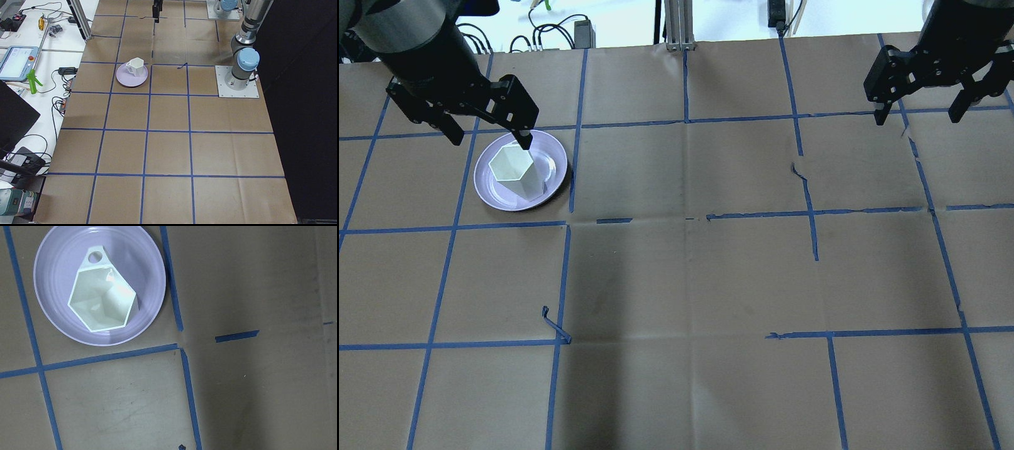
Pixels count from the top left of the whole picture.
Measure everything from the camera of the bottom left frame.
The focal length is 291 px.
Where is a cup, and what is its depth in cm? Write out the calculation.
Position in the image: (104, 296)
Endpoints: (79, 268), (121, 327)
Span in the image = √((121 - 79)² + (327 - 268)²) = 72 px
Physical span ≈ 10.4 cm
Distance from the camera = focal length · physical span / span in the image = 291 · 10.4 / 72 = 42.0 cm
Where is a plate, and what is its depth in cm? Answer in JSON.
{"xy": [147, 261], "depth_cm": 45.7}
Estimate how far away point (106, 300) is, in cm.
43.7
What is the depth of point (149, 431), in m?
0.507
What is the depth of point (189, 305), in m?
0.475
